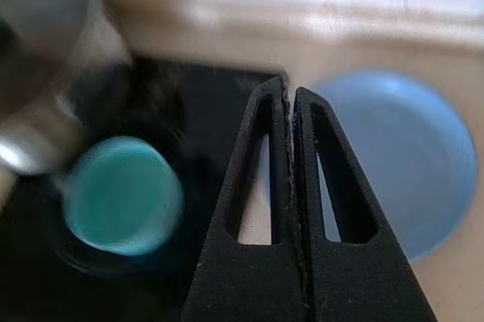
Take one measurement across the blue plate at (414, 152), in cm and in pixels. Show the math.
Physical span ≈ 17.8 cm
Edge pixels: (369, 72), (456, 226)
Span in pixels = √((456 - 369)² + (226 - 72)²) = 177 px
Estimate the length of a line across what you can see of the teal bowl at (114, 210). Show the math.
Physical span ≈ 11.4 cm
Edge pixels: (88, 244), (159, 153)
Span in pixels = √((159 - 88)² + (244 - 153)²) = 115 px
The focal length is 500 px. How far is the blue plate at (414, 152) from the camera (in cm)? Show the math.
Depth = focal length × physical span / span in pixels = 500 × 17.8 / 177 = 50.3 cm
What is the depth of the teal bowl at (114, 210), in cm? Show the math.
Depth = focal length × physical span / span in pixels = 500 × 11.4 / 115 = 49.6 cm
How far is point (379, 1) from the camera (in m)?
0.517
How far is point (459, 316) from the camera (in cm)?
41.0
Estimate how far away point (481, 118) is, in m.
0.474
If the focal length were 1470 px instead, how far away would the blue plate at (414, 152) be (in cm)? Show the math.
Depth = focal length × physical span / span in pixels = 1470 × 17.8 / 177 = 147.8 cm
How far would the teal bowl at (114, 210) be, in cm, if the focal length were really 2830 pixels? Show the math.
Depth = focal length × physical span / span in pixels = 2830 × 11.4 / 115 = 280.5 cm
